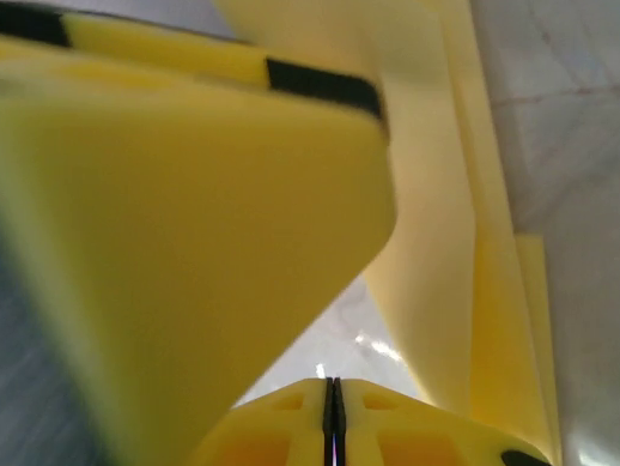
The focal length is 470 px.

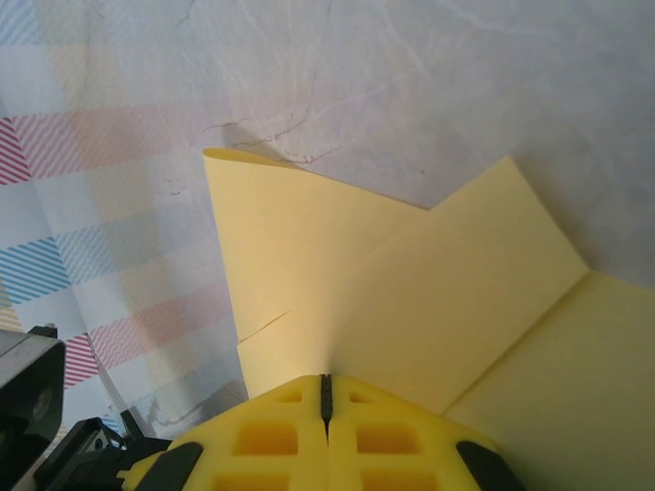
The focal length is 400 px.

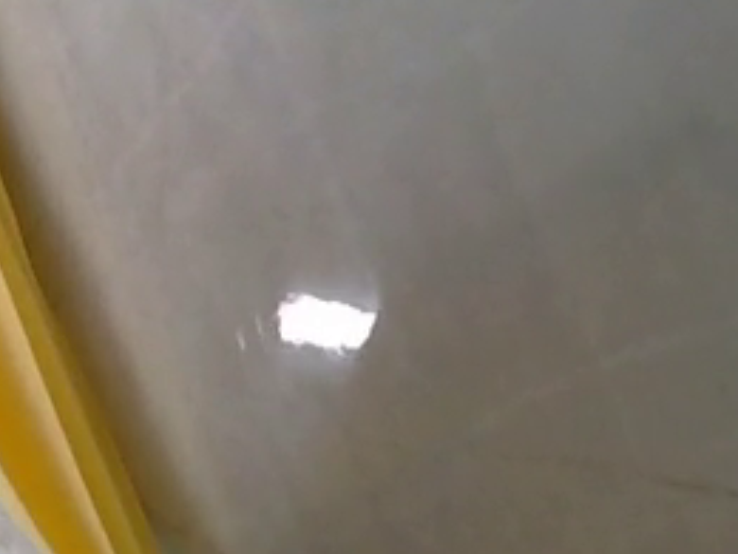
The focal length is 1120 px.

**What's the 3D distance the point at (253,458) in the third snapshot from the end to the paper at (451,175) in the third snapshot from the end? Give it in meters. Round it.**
0.06 m

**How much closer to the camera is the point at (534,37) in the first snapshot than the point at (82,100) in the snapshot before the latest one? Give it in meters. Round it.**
0.12 m

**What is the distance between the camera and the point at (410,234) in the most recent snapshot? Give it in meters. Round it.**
0.07 m

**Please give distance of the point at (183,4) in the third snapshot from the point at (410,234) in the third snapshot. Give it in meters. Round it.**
0.02 m

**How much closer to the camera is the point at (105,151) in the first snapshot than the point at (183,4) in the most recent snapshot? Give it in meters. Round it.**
0.04 m

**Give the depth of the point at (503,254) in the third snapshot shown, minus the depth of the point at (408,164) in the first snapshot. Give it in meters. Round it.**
-0.02 m

